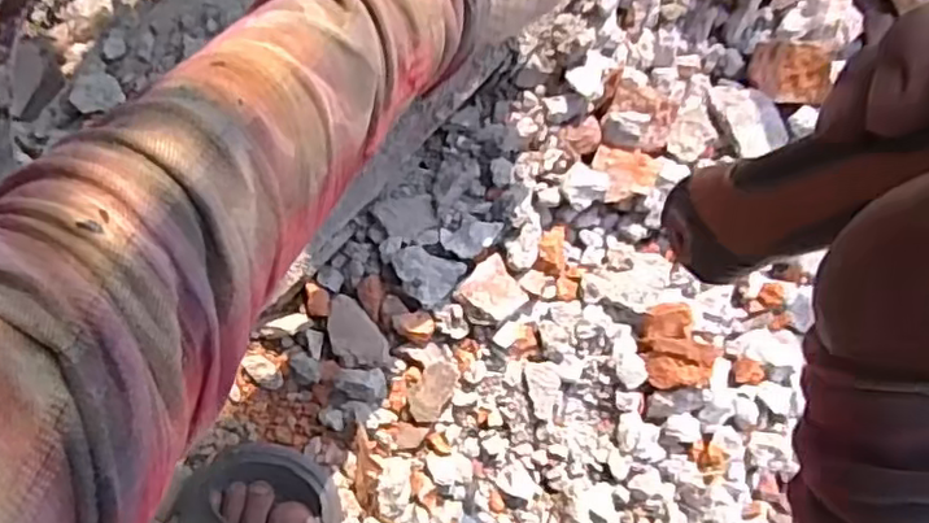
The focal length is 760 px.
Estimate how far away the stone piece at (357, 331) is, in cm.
54.6
